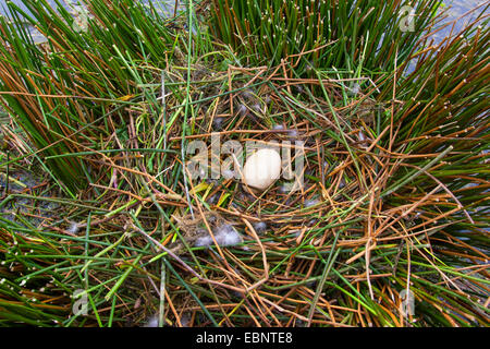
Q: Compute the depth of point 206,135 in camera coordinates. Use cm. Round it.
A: ~70 centimeters.
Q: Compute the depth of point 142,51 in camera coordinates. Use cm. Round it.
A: ~77 centimeters.
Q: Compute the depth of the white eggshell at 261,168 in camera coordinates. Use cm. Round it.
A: ~67 centimeters.
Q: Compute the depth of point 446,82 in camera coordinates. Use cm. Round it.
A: ~62 centimeters.
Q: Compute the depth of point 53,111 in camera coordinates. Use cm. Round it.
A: ~68 centimeters.
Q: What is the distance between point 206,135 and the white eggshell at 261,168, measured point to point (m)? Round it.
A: ~0.13 meters.
